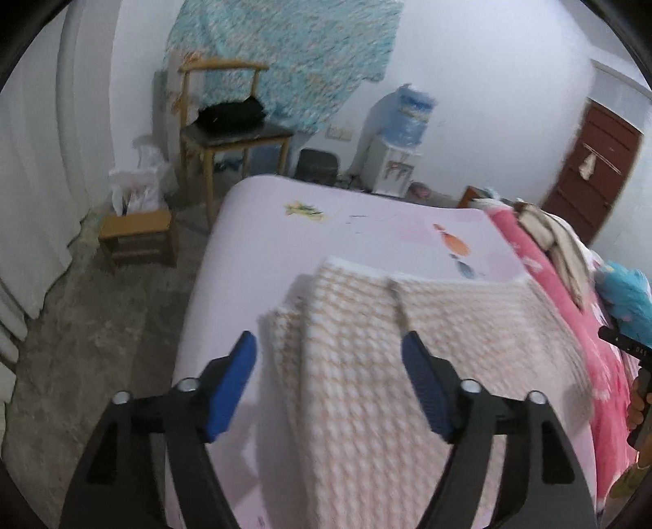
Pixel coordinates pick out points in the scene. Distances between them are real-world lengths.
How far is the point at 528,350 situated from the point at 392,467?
0.824 ft

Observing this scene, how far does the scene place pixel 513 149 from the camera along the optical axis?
4.748 feet

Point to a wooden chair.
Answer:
(238,141)

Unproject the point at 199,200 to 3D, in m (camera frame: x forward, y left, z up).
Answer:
(1.145, 0.647, 0.386)

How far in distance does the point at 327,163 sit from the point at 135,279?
1.108m

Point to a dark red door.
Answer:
(591, 163)

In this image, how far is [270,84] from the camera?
1.111 meters

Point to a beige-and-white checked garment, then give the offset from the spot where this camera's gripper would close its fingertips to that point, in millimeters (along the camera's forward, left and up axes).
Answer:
[366,359], offset (67, -36, -36)

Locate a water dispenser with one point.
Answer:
(395,163)

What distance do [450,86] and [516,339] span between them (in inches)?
65.49

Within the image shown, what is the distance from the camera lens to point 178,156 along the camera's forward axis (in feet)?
3.600

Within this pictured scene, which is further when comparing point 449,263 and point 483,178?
point 483,178

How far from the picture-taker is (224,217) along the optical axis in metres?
0.352

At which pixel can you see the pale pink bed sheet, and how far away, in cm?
(265, 228), 33.4 cm

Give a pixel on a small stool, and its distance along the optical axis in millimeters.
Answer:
(139, 240), 766 millimeters

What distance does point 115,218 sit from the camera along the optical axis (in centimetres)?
67.5

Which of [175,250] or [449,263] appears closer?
[449,263]

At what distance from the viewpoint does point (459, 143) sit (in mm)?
1432

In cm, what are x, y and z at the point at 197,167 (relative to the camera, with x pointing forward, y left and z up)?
(127.1, 75.6, 64.0)

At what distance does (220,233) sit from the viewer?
31.9cm

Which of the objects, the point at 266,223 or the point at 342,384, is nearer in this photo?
the point at 342,384

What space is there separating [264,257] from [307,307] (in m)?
0.101

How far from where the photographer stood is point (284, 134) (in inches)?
34.34
